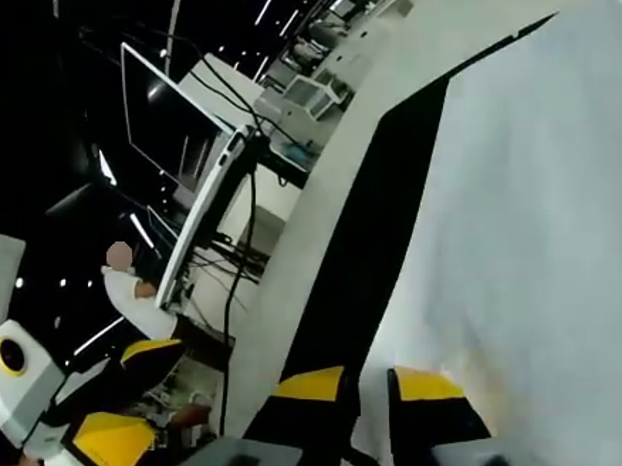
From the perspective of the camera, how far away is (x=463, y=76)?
0.694ft

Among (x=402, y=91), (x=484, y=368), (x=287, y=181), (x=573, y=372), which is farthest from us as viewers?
(x=287, y=181)

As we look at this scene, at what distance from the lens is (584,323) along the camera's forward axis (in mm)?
58

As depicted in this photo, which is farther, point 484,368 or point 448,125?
point 448,125

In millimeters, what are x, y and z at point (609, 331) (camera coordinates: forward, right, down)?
(49, 82, 28)

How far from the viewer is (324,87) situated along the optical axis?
2.771 m

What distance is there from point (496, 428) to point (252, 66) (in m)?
5.696

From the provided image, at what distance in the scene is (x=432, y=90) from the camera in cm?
25.4

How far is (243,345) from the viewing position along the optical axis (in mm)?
352

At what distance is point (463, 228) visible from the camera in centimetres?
13.2

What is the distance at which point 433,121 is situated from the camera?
219 mm

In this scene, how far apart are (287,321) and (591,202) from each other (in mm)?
250

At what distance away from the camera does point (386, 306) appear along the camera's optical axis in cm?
15.8

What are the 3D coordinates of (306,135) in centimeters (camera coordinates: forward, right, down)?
(351.6, -8.4, -117.7)

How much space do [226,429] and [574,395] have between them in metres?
0.329

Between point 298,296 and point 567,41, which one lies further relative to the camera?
point 298,296

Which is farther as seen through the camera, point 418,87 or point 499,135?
point 418,87

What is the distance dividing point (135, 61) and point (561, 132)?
19.13 inches

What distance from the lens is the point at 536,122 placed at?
113 mm

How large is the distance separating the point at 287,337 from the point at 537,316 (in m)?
0.211

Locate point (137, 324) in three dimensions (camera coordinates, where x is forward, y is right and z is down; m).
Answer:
(1.881, -1.316, 0.649)

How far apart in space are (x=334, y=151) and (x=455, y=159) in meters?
0.288

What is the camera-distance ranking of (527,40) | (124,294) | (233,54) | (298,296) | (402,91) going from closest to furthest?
(527,40)
(298,296)
(402,91)
(124,294)
(233,54)
